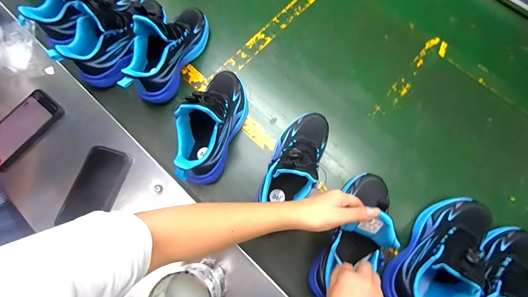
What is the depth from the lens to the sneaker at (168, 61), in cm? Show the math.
Edges: (159, 20), (159, 104)
Physical span across the line of sight ≈ 16.8 cm
Span in pixels = 104 - 20 = 84 px
Focal length ≈ 260 px
Distance = focal length · physical span / span in pixels = 260 · 16.8 / 84 = 52.0 cm
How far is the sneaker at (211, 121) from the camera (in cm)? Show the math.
Edges: (229, 71), (182, 179)
Physical span across the line of sight ≈ 21.2 cm
Span in pixels = √((229 - 182)² + (179 - 71)²) = 118 px
Distance = focal length · physical span / span in pixels = 260 · 21.2 / 118 = 46.7 cm
